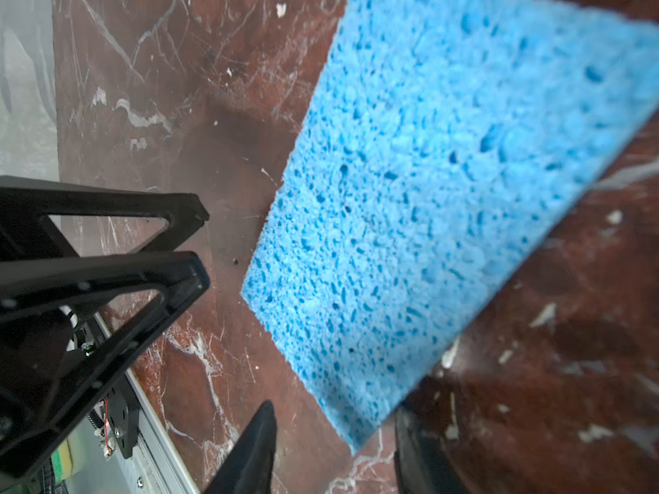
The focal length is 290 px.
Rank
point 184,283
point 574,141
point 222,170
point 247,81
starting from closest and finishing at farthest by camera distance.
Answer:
point 574,141 < point 184,283 < point 247,81 < point 222,170

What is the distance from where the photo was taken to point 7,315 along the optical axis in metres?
0.08

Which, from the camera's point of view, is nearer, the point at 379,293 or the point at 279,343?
the point at 379,293

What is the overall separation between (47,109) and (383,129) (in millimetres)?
626

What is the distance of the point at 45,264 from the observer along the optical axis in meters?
0.08

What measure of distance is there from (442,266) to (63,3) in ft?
1.71

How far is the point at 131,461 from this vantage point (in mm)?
304

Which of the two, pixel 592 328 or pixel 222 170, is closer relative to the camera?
pixel 592 328

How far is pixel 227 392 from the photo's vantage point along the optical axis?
0.586ft

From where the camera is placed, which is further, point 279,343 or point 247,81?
point 247,81

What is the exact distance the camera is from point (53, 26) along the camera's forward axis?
1.278 ft

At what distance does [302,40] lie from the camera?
0.389ft

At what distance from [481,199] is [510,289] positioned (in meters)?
0.03

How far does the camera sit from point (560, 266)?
0.235ft

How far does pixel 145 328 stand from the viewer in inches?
4.04

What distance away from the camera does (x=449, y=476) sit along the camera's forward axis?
64 millimetres

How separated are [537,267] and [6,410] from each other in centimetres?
15.5

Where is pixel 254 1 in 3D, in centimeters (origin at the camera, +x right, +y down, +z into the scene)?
(-3.4, -10.5, 13.5)

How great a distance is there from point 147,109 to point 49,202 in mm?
133

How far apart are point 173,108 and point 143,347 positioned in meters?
0.15

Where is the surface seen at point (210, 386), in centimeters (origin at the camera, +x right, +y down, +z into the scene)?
(-7.7, 8.5, 19.2)

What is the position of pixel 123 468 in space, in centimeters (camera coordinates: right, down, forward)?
(-23.0, 23.2, 32.9)

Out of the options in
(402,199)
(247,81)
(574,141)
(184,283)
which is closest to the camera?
(574,141)
